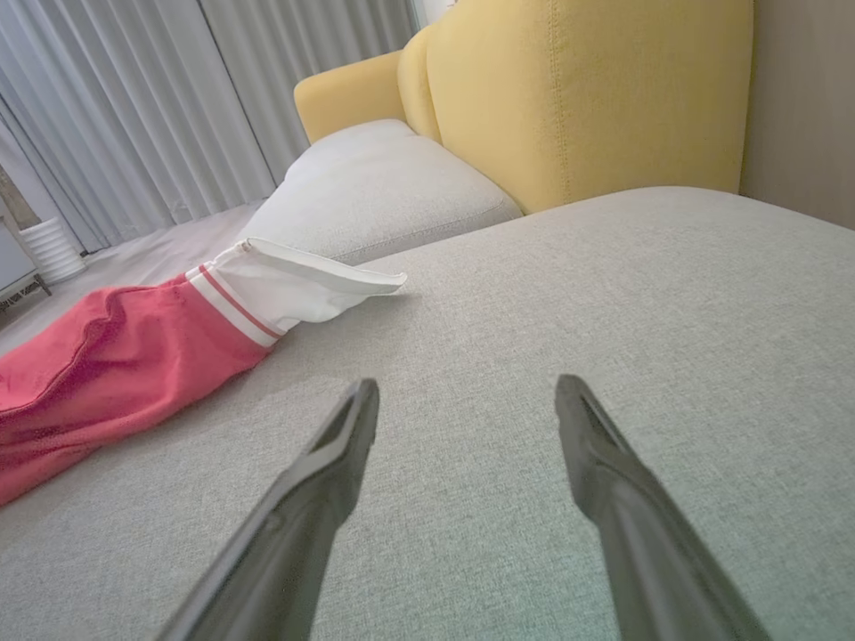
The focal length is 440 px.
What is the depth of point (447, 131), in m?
1.34
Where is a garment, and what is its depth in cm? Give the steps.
Position in the image: (95, 375)
Opposite edges: (92, 293), (154, 425)
Apparent size = sqrt((154 - 92)^2 + (425 - 293)^2) = 146 px
Real size: about 9.4 cm
Distance = focal length * real size / apparent size = 440 * 9.4 / 146 = 28.3 cm
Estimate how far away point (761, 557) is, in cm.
16.0
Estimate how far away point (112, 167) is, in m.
3.31
